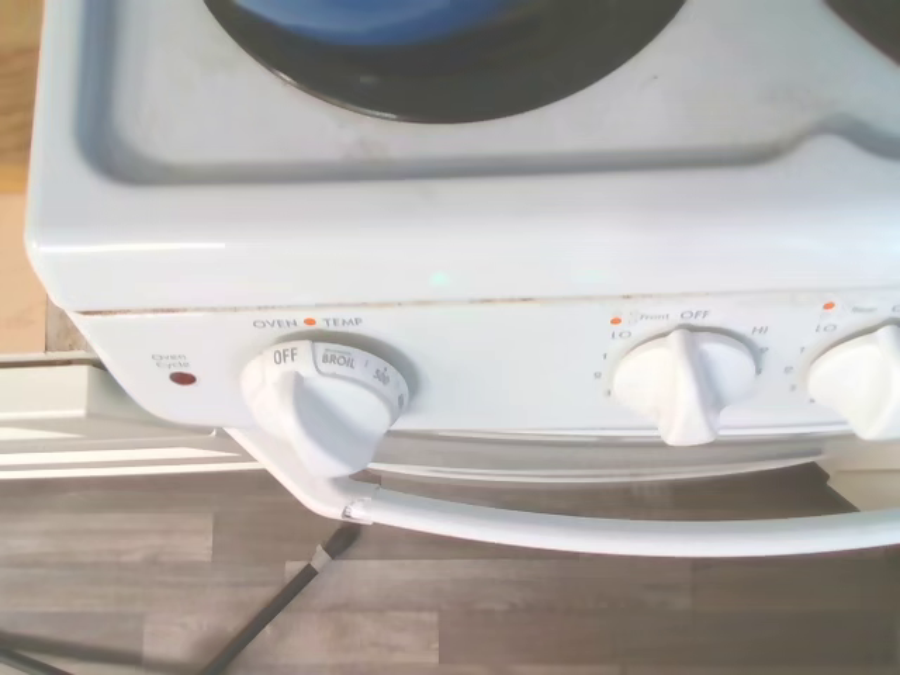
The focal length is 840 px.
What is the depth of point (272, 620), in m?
1.13
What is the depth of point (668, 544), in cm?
38.3
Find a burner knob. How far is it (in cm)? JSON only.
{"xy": [685, 384], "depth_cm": 28.3}
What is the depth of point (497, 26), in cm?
27.3
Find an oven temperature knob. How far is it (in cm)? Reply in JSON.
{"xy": [317, 400], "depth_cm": 29.4}
